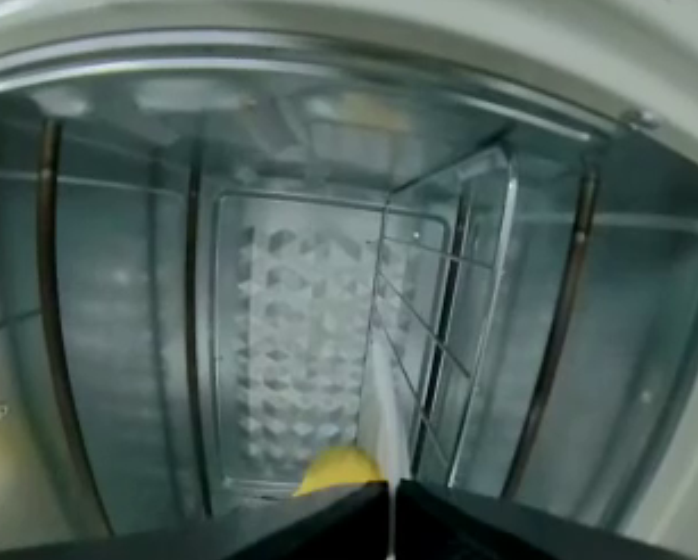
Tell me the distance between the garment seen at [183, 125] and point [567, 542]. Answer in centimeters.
I can't find the garment in this picture.
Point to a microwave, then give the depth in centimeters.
[337, 14], 4.1 cm
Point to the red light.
The camera can't see the red light from here.
